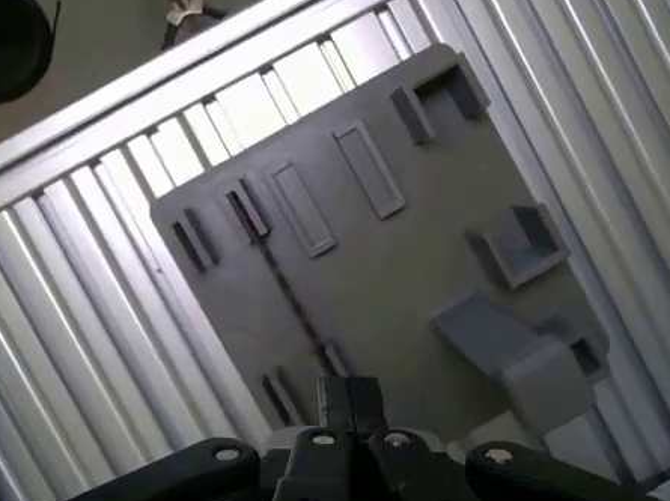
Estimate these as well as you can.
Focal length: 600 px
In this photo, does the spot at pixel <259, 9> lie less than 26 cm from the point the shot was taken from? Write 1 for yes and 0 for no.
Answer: 0
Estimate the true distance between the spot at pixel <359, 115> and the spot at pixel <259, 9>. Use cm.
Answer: 8.8 cm
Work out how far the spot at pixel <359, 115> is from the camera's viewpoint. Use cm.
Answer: 35.0 cm
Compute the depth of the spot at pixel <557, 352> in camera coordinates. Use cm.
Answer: 23.0 cm
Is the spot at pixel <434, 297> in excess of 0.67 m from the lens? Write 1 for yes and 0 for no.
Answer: 0
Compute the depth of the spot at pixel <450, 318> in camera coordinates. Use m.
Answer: 0.345 m
